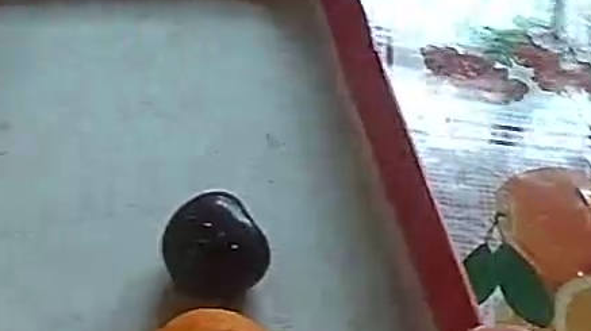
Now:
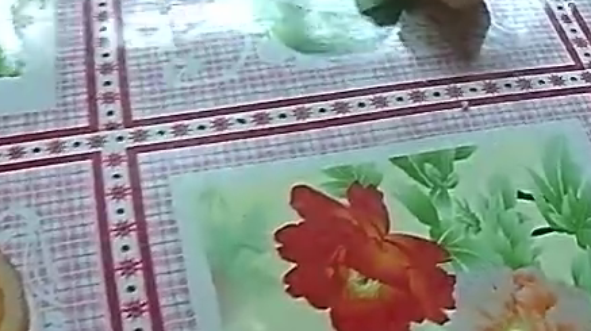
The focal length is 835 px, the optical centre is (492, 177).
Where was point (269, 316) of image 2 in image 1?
out of view
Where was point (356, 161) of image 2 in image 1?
out of view
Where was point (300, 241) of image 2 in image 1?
out of view
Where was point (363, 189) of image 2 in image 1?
out of view
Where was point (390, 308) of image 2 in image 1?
out of view
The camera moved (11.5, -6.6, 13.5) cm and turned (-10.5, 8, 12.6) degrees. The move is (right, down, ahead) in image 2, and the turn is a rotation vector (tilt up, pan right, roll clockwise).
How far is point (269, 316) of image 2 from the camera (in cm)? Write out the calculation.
Match in image 1: out of view, so can't triangulate
Depth by eye ~ 15.8 cm
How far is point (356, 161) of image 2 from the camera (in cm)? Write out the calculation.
Match in image 1: out of view, so can't triangulate
Depth by eye ~ 18.6 cm
